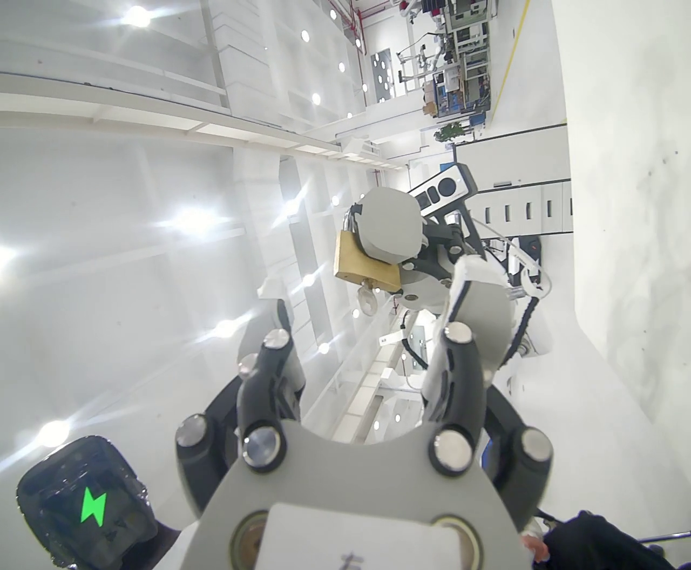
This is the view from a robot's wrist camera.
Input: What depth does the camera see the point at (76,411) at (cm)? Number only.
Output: 199.3
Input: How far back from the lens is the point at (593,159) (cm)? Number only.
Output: 34.1
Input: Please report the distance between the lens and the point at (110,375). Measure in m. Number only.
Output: 2.225
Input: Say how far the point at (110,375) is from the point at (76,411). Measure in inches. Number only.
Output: 14.8
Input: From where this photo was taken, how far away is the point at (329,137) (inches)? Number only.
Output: 189.5
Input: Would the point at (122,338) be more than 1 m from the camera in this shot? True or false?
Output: true
